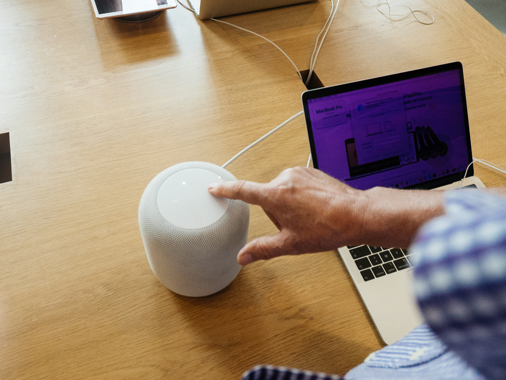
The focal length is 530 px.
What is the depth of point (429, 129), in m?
0.687
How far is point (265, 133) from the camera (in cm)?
76.1
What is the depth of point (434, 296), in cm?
27.3
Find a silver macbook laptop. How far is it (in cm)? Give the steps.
Pixel: (391, 157)
Edge pixels: (383, 338), (397, 74)
Span in the image = sqrt((397 - 383)^2 + (338 - 74)^2) = 264 px
True span ≈ 33.0 cm
Depth = focal length * true span / span in the image = 530 * 33.0 / 264 = 66.2 cm
